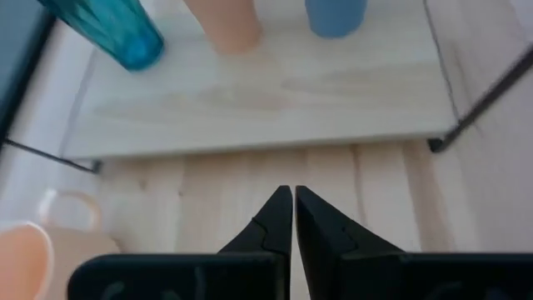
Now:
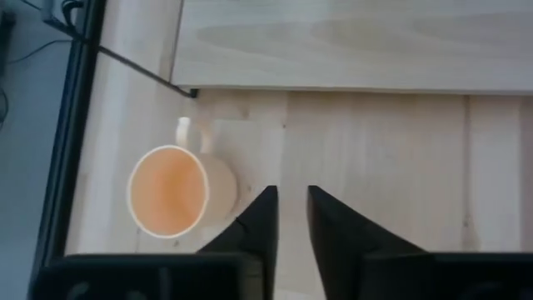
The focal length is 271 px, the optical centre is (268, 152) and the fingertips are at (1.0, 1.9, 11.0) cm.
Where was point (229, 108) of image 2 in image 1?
[128, 181]
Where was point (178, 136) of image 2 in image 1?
[41, 210]
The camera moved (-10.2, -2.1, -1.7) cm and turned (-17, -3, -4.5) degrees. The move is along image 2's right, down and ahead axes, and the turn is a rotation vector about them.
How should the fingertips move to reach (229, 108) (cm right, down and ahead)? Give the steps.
Match in image 1: (128, 181)
Lens distortion: small
Without the rotation = (128, 181) rotated by (17, 3, 4.5) degrees = (145, 90)
Shift in x = 145 − 229 = -84 px
Pixels from centre = 145 − 268 = -123 px
Depth = (focal length × move right − pixels from centre × move ahead) / shift = (271 × (-10.2) − (-123) × (-1.7)) / (-84) = (-2764.2 − 209.1) / (-84) = -2973.3 / (-84) = 35.4 cm
Right of the camera = (x − centre x) × depth / focal length = (229 − 268) × 35.4 / 271 = -5.1 cm
Down from the camera = (y − centre y) × depth / focal length = (108 − 152) × 35.4 / 271 = -5.7 cm
Offset = (right, down, depth) − fingertips = (-5.1, -5.7, 35.4) − (1.0, 1.9, 11.0) = (-6.1, -7.6, 24.4) cm
Would the fingertips close on that exact spot? no
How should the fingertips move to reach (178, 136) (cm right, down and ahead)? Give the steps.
Match in image 1: (41, 210)
Lens distortion: small
Without the rotation = (41, 210) rotated by (17, 3, 4.5) degrees = (65, 112)
Shift in x = 65 − 178 = -113 px
Pixels from centre = 65 − 268 = -203 px
Depth = (focal length × move right − pixels from centre × move ahead) / shift = (271 × (-10.2) − (-203) × (-1.7)) / (-113) = (-2764.2 − 345.1) / (-113) = -3109.3 / (-113) = 27.5 cm
Right of the camera = (x − centre x) × depth / focal length = (178 − 268) × 27.5 / 271 = -9.1 cm
Down from the camera = (y − centre y) × depth / focal length = (136 − 152) × 27.5 / 271 = -1.6 cm
Offset = (right, down, depth) − fingertips = (-9.1, -1.6, 27.5) − (1.0, 1.9, 11.0) = (-10.1, -3.5, 16.5) cm
Would the fingertips close on that exact spot? no
